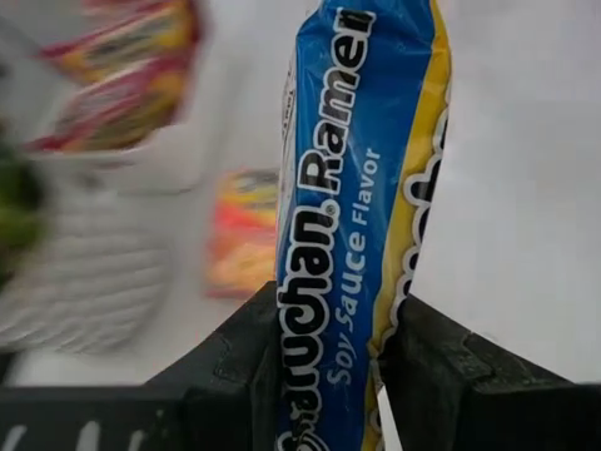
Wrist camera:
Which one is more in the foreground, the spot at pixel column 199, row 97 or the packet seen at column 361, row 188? packet seen at column 361, row 188
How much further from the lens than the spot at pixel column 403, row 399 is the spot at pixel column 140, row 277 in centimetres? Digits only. 24.0
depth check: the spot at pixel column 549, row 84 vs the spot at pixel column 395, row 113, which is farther spot at pixel column 549, row 84
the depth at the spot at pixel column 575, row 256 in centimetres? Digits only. 26.5
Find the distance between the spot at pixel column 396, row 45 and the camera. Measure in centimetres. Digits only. 7.3
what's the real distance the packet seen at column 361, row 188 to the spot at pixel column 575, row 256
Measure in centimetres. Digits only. 25.5
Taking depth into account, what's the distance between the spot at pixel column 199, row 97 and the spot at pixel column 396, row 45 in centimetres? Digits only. 34.1
